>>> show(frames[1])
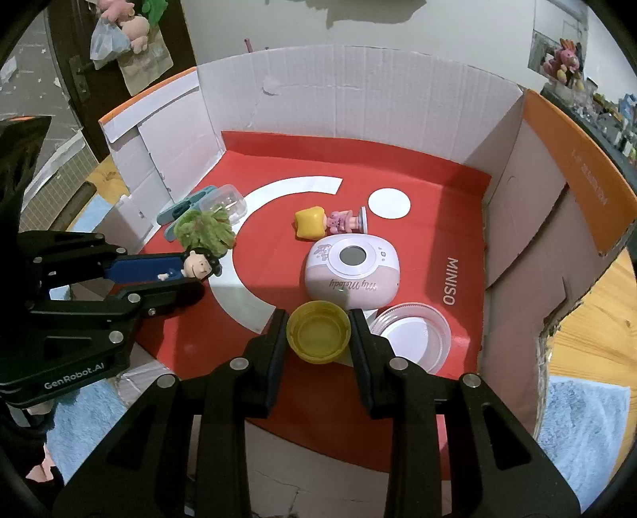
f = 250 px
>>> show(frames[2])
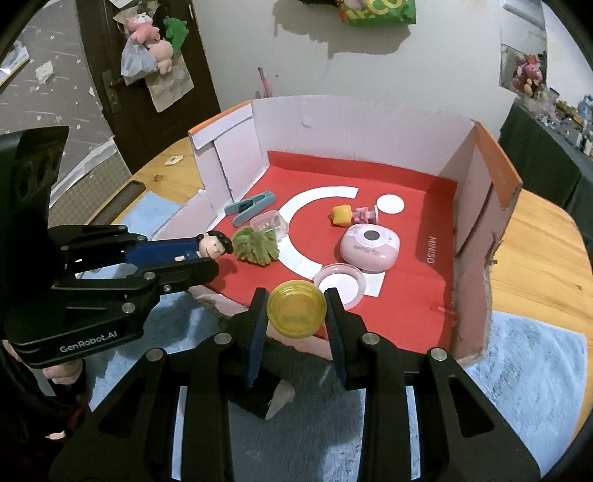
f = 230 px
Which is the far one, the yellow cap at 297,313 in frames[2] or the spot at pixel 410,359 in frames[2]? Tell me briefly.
Probably the yellow cap at 297,313 in frames[2].
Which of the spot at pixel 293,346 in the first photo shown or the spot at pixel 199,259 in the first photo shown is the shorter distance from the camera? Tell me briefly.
the spot at pixel 293,346 in the first photo shown
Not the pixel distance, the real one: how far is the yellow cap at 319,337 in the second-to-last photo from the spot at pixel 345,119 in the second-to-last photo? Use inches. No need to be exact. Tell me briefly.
~6 in
